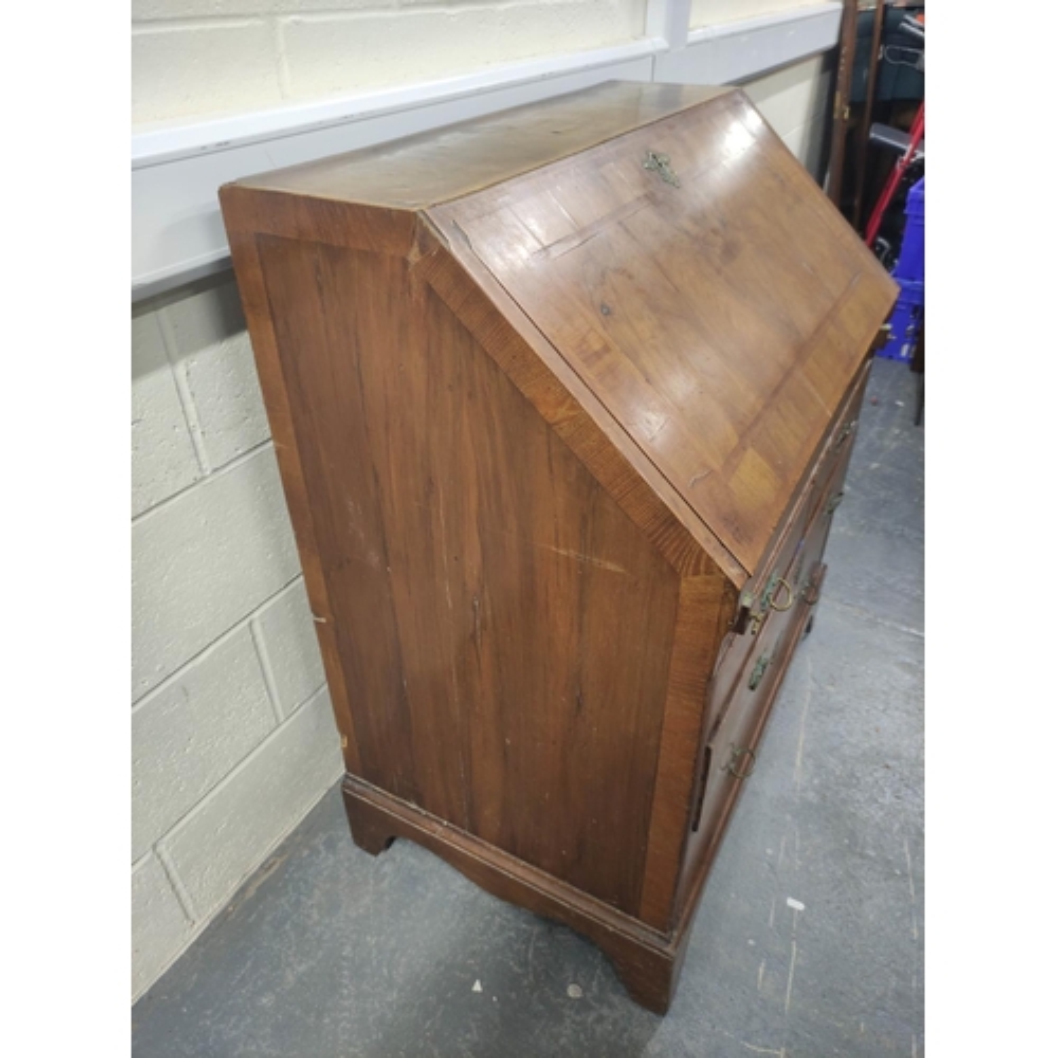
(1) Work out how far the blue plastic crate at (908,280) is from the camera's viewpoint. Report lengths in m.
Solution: 2.79 metres
